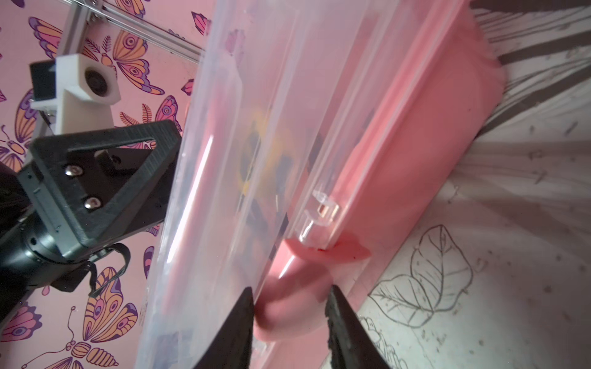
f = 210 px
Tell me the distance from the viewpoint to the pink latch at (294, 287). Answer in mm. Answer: 89 mm.
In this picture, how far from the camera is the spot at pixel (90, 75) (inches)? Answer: 7 in.
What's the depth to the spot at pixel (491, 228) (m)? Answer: 0.10 m.
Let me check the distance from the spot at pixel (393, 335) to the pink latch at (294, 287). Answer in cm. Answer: 8 cm.
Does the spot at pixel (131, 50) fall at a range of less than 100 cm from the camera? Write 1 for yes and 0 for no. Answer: 1
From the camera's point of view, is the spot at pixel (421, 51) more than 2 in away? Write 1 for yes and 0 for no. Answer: 1
